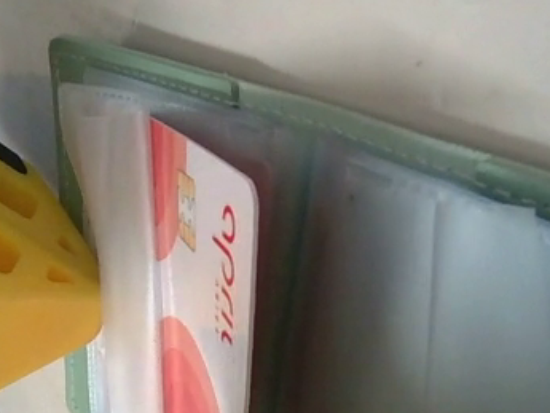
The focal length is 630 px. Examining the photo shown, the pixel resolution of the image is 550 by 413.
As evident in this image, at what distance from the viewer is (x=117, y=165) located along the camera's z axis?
0.387ft

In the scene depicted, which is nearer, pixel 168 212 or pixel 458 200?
pixel 458 200

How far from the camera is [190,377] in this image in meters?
0.104

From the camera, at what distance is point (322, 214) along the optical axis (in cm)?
9.9

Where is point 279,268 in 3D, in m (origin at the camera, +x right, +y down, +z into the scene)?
(0.001, 0.011, 0.105)

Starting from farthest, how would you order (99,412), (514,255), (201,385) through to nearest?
(99,412), (201,385), (514,255)

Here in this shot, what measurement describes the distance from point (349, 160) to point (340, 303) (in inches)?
0.89

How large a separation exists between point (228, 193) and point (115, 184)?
0.136 ft

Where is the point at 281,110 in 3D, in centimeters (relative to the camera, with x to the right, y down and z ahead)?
(0.1, -1.5, 10.2)

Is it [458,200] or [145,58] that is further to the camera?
[145,58]

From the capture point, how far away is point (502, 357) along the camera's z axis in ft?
0.263

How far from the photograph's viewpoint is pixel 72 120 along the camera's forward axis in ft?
0.425

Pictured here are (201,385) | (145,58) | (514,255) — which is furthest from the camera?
(145,58)

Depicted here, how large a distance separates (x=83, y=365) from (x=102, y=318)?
0.035m

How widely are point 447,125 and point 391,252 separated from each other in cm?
2.0

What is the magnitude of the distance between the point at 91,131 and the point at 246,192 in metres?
0.055

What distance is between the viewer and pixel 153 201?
10.9 centimetres

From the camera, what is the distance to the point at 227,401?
0.297 ft

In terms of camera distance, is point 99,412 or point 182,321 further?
point 99,412

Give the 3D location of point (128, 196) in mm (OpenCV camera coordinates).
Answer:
(-28, -2, 117)

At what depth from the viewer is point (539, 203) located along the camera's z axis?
7.4cm

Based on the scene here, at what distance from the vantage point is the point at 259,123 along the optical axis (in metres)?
0.106

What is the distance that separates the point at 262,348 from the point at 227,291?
0.081 ft
